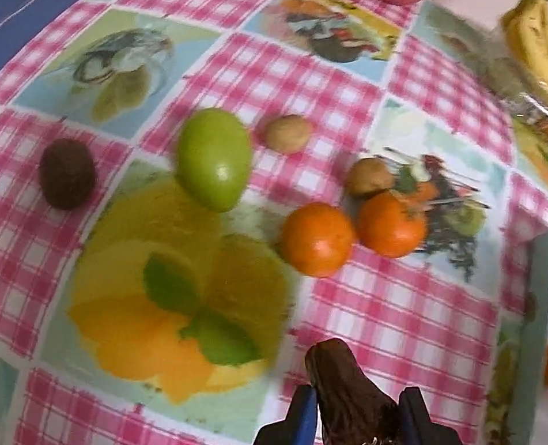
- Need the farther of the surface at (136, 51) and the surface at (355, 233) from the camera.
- the surface at (136, 51)
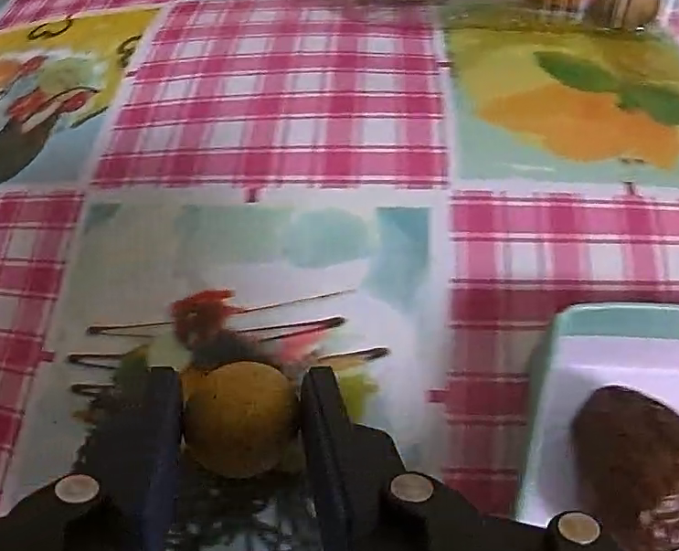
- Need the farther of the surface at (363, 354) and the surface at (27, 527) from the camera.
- the surface at (363, 354)
